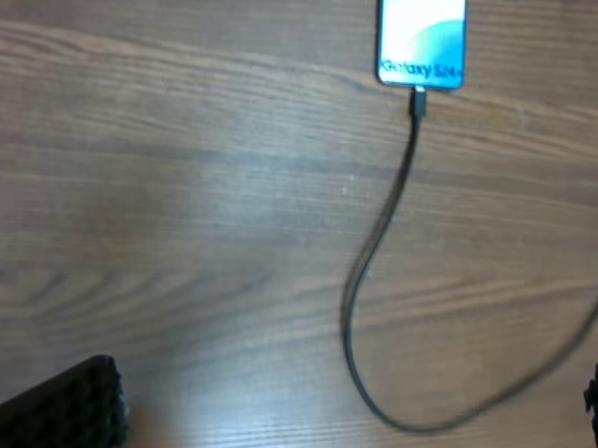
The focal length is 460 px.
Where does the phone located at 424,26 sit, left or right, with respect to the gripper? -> right
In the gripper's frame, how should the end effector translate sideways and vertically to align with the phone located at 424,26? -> right 6.5 centimeters / up 4.8 centimeters
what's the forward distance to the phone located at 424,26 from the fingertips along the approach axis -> roughly 32.8 centimeters
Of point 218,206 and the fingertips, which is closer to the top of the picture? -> point 218,206
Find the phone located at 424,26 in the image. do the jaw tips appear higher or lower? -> lower
